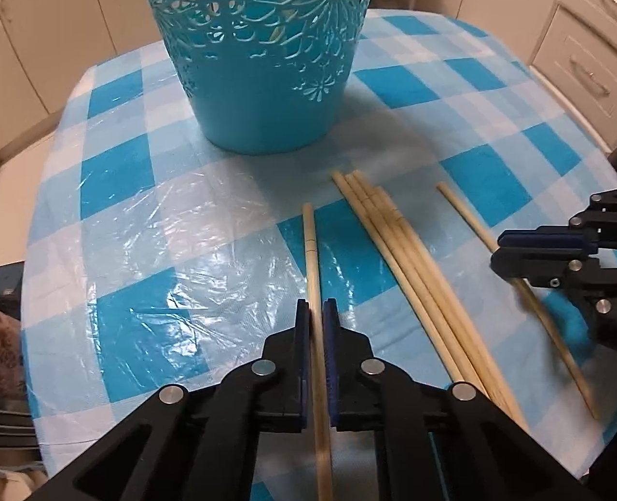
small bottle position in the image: small bottle not found
camera proximity the spot at pixel 121,302 vs the turquoise perforated plastic basket near 265,41: the turquoise perforated plastic basket near 265,41
